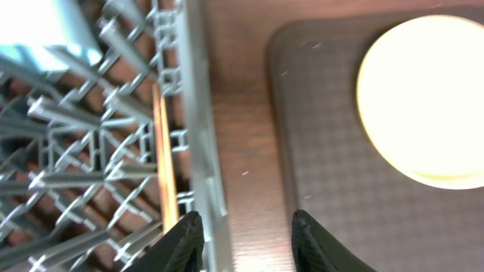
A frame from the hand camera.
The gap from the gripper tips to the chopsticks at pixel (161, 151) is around 16.7 cm.
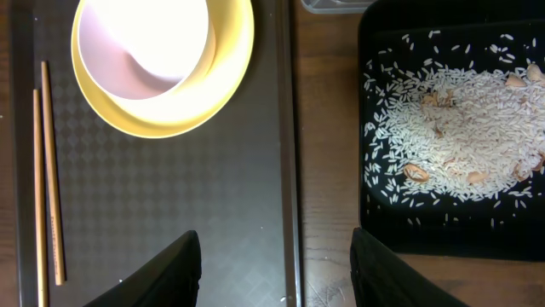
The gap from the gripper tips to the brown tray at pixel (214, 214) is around 17.8 cm.
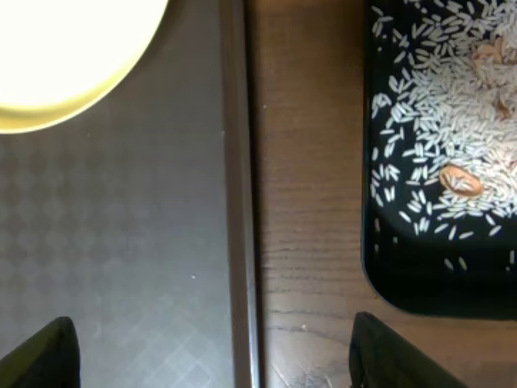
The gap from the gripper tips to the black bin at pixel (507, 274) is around 19.1 cm.
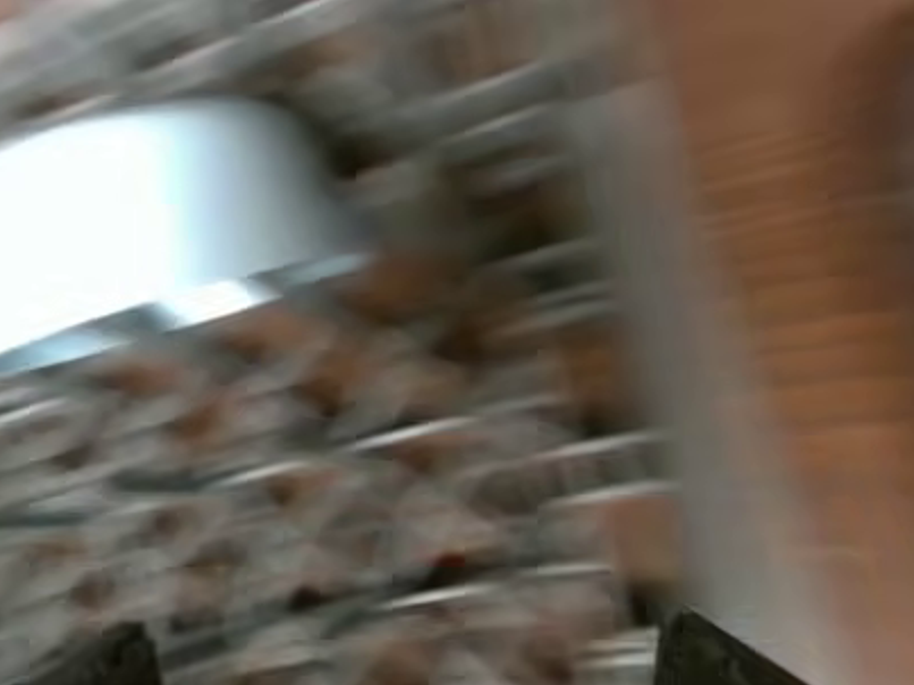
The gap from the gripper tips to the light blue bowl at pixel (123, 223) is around 15.8 cm.
